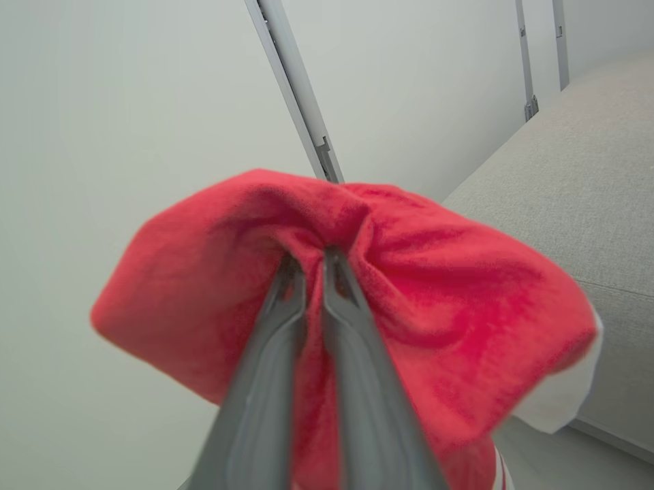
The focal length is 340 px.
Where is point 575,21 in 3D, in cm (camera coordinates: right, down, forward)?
(91.5, -82.4, 115.7)

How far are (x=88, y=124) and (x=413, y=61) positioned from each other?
0.798 meters

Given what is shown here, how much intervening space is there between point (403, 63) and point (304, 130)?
0.382m

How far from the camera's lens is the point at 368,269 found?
0.087 meters

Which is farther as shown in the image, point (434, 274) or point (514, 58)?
point (514, 58)

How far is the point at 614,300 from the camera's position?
0.349 metres

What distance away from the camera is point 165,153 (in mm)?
540

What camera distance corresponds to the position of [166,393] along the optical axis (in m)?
0.604

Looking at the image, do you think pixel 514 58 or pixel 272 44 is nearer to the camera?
pixel 272 44

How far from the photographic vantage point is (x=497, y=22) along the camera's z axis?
1149mm

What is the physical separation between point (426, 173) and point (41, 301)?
3.128 feet

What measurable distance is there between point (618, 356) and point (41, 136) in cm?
76.3

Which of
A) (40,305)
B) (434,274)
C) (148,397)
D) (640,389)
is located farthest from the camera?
(148,397)

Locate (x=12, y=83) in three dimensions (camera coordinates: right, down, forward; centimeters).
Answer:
(-41.4, -21.3, 40.3)

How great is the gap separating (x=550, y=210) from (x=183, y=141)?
0.577 m

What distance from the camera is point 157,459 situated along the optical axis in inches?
24.08

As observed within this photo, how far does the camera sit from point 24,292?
448 mm

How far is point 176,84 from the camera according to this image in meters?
0.533

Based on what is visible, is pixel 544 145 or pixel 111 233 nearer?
pixel 111 233

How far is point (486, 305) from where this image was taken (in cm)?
8.7

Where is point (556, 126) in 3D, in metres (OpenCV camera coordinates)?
(0.464, -0.239, 0.654)

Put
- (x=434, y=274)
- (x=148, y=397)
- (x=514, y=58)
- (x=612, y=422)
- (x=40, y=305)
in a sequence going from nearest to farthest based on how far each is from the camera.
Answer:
(x=434, y=274), (x=612, y=422), (x=40, y=305), (x=148, y=397), (x=514, y=58)

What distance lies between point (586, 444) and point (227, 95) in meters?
0.839
